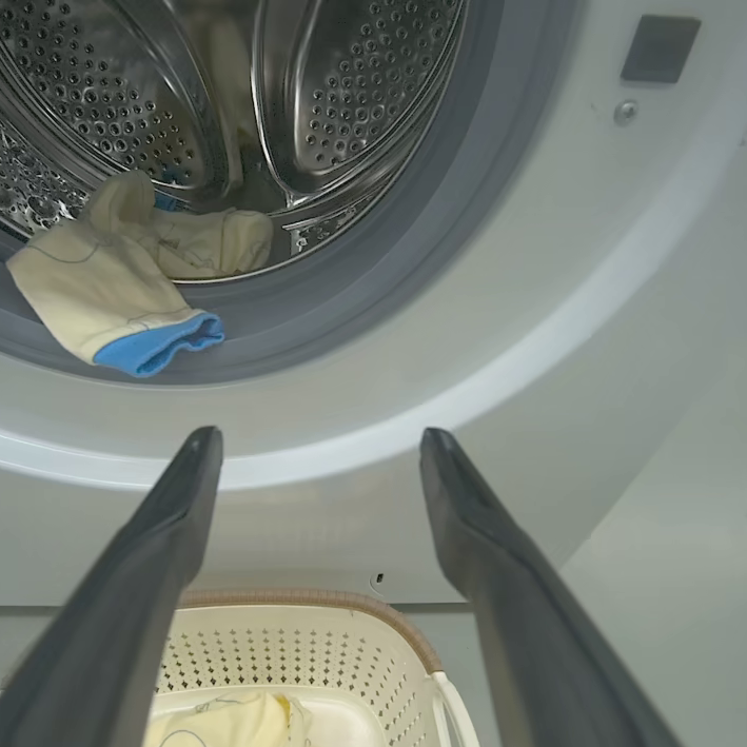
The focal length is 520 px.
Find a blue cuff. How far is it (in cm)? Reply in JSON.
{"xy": [140, 354], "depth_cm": 24.5}
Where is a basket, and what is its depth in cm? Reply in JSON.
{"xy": [323, 646], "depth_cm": 38.8}
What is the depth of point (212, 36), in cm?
47.8
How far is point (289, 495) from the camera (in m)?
0.333
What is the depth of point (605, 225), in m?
0.224
